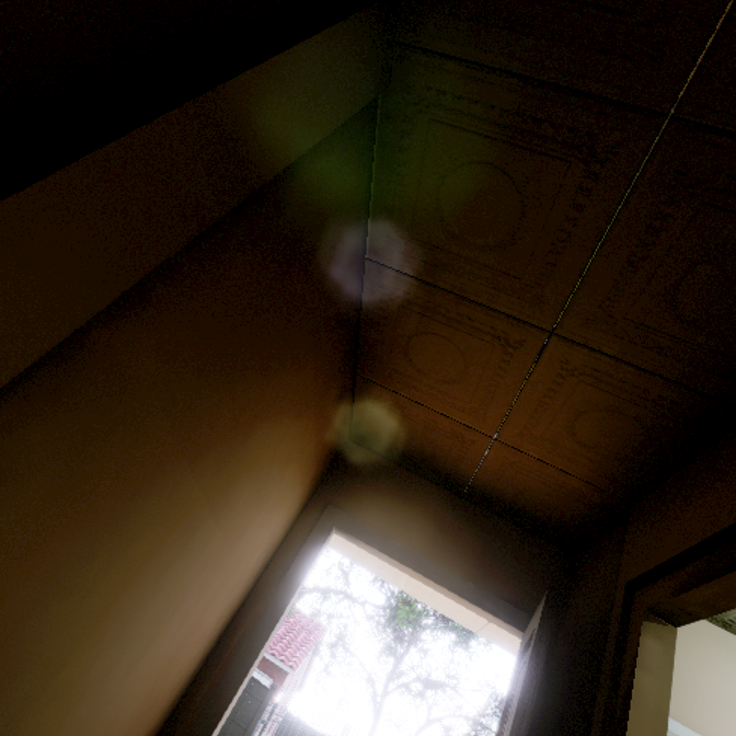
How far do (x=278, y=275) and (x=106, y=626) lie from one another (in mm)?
1382

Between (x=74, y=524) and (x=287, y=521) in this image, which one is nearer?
(x=74, y=524)

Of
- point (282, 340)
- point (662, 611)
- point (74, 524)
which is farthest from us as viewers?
point (662, 611)

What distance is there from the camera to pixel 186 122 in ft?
3.35

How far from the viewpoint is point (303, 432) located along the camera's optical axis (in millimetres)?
2814

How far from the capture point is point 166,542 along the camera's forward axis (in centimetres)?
186

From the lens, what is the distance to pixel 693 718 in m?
2.99

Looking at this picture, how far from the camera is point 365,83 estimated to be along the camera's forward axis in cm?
164

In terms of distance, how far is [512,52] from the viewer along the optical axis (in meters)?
1.55

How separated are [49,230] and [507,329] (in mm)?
1981

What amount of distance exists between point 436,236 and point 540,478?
5.88ft

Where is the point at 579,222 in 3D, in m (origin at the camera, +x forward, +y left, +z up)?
(1.84, -0.81, 0.56)

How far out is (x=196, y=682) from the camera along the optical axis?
2927mm

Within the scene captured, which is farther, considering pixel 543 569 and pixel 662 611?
pixel 543 569

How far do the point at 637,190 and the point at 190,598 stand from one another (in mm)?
2550

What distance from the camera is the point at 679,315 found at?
6.27 feet

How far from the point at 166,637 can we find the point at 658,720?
214 centimetres

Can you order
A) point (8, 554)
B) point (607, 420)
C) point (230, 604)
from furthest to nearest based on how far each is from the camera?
point (230, 604) → point (607, 420) → point (8, 554)

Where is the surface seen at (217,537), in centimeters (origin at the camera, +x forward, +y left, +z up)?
(230, 71, -80)

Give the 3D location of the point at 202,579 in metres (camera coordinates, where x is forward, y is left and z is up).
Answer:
(2.36, 0.80, -1.02)

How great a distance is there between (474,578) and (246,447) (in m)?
2.11

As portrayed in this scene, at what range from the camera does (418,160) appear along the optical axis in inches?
77.9

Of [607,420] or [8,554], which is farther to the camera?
[607,420]
